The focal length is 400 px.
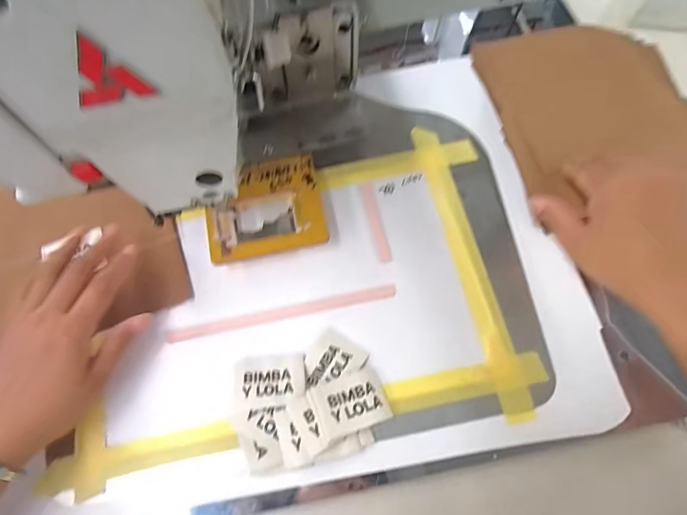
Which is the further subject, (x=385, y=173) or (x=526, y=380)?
(x=385, y=173)

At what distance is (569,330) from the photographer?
33.2 centimetres

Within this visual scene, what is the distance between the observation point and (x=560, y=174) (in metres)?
0.366

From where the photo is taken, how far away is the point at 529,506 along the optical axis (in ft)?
0.974

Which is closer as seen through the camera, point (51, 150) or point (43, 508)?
point (51, 150)

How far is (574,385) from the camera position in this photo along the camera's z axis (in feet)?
1.032

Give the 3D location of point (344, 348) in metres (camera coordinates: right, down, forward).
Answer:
(0.000, 0.075, 0.324)

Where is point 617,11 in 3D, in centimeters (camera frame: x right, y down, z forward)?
(33.2, -29.8, 51.7)

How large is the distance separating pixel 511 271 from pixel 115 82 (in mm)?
319

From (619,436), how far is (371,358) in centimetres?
20.4

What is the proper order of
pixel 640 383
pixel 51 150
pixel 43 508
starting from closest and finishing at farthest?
pixel 51 150 → pixel 43 508 → pixel 640 383

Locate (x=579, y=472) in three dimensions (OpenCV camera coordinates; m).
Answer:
(0.180, 0.165, 0.309)

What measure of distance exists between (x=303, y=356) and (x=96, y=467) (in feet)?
0.593

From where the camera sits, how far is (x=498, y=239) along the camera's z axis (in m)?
0.367

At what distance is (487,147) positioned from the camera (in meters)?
0.404

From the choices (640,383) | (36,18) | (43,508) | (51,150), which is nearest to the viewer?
(36,18)

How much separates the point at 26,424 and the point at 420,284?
12.43 inches

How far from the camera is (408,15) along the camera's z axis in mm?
476

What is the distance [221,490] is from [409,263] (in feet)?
0.779

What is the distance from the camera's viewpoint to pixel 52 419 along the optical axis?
10.70 inches

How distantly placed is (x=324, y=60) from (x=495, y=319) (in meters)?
0.266

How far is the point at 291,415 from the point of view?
0.294 meters

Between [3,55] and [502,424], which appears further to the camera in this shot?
[502,424]
